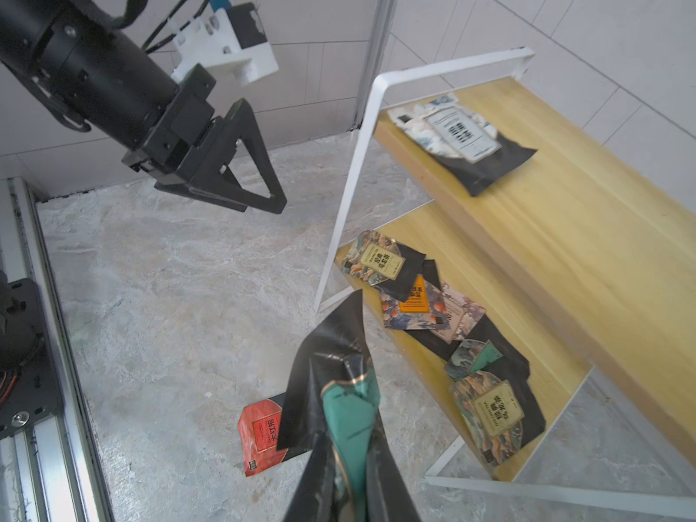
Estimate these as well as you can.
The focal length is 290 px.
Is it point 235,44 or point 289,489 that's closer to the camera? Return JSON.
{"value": "point 235,44"}
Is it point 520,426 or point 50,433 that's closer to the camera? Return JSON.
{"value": "point 520,426"}
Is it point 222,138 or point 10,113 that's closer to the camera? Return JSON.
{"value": "point 222,138"}
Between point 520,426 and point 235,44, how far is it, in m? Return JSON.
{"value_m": 0.421}
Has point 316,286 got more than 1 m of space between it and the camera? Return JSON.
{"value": false}
